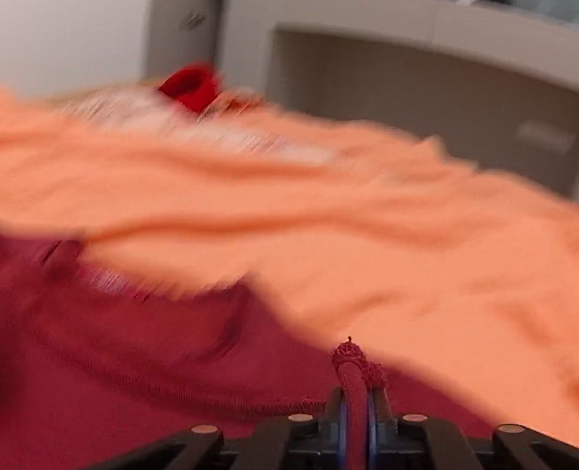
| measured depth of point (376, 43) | 80.4in |
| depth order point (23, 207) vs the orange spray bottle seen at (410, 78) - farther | Orange spray bottle not found |
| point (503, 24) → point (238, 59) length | 44.5in |
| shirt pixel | (51, 366) |
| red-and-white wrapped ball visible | No |
